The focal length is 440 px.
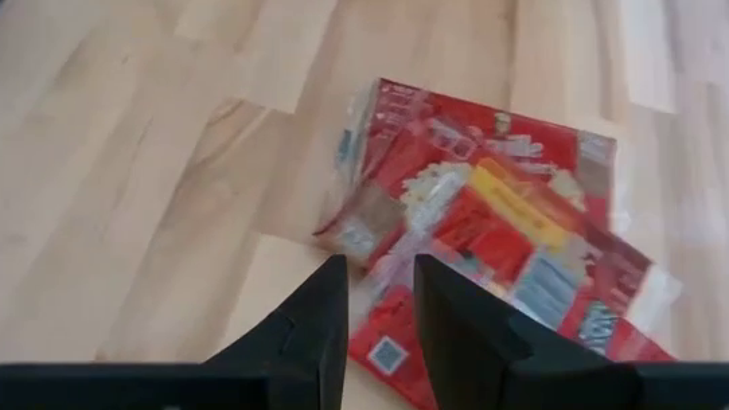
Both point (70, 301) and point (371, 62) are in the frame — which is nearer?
point (70, 301)

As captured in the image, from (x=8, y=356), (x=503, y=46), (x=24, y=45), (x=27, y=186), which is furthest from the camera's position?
(x=503, y=46)

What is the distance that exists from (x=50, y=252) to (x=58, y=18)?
0.153 m

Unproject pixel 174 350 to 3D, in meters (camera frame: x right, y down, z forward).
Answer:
(-0.088, 0.067, 0.197)

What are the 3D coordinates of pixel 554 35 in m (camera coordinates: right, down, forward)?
(0.150, -0.134, 0.347)

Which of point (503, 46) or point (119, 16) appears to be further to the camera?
point (503, 46)

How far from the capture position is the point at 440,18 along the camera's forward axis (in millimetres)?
327

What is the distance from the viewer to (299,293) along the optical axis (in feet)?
0.265

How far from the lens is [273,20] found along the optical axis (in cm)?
29.1

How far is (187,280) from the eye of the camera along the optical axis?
0.211 m

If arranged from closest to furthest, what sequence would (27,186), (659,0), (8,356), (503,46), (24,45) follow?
(8,356)
(27,186)
(24,45)
(503,46)
(659,0)

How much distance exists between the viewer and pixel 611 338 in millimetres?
220

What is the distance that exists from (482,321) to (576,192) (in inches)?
8.69

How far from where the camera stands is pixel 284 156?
25.0 cm

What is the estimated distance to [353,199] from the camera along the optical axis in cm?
22.2

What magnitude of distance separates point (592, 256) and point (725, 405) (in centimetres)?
22.1

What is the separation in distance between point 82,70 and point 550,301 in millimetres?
289

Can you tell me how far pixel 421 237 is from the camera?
0.221 m

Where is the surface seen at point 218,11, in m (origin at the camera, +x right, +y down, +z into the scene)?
(-0.098, -0.130, 0.284)

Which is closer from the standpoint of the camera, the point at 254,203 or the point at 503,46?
the point at 254,203

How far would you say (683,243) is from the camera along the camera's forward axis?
0.947 feet

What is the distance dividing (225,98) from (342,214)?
10.7 cm

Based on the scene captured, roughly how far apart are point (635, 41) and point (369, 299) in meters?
0.327
